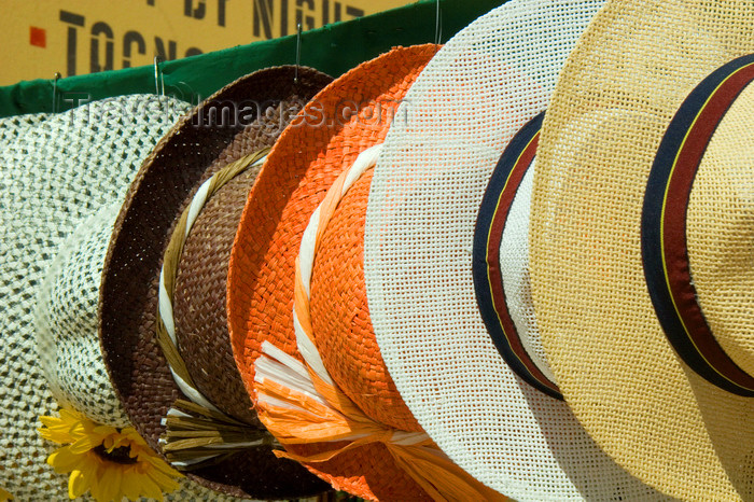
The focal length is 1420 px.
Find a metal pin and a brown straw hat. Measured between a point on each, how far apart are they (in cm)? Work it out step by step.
Metal pin: pixel (297, 52), depth ≈ 112.0 cm
Brown straw hat: pixel (197, 290), depth ≈ 99.5 cm
Offset across the image ≈ 19.5 cm
Depth offset = 112.0 - 99.5 = 12.5 cm
Distance = √(offset across the image² + depth offset²) = √(19.5² + 12.5²) = 23.2 cm
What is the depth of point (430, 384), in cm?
85.0
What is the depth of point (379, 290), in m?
0.854
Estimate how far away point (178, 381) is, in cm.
104.6
